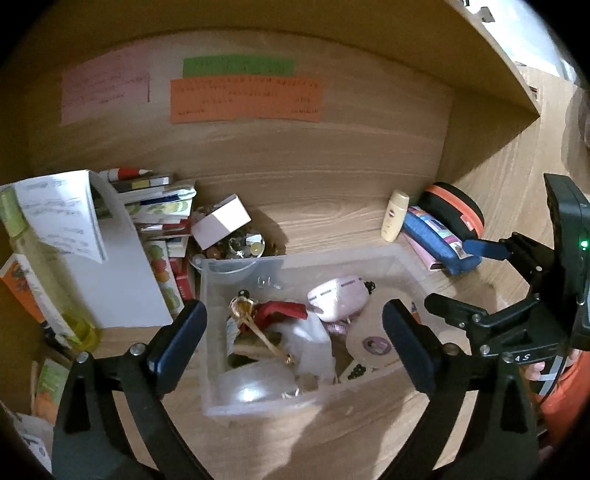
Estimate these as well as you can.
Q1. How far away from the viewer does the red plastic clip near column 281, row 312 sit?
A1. The distance from the camera to the red plastic clip near column 281, row 312 is 7.1 inches.

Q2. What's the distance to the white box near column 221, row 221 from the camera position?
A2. Relative to the camera, the white box near column 221, row 221 sits at a depth of 10.1 inches.

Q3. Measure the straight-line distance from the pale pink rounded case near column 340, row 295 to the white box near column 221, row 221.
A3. distance from the pale pink rounded case near column 340, row 295 to the white box near column 221, row 221 is roughly 6.2 inches

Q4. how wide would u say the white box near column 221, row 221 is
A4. The real-world width of the white box near column 221, row 221 is close to 1.3 inches.

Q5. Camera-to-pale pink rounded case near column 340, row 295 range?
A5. The distance between the lens and the pale pink rounded case near column 340, row 295 is 7.9 inches.

